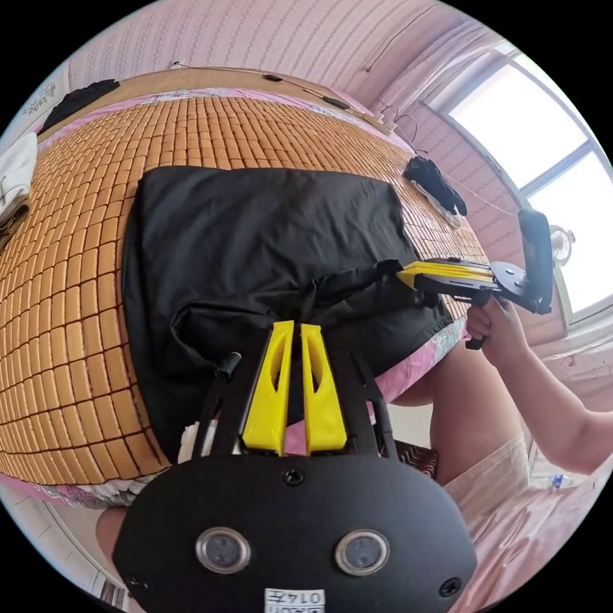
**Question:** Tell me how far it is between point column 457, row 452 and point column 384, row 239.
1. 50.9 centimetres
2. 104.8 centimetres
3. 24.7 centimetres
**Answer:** 1

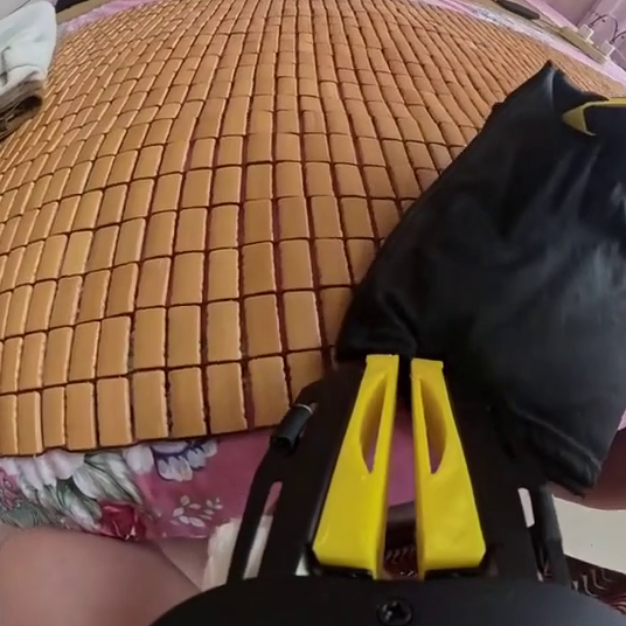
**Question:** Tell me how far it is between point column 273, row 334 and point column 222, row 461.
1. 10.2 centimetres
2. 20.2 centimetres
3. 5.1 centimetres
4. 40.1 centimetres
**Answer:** 1

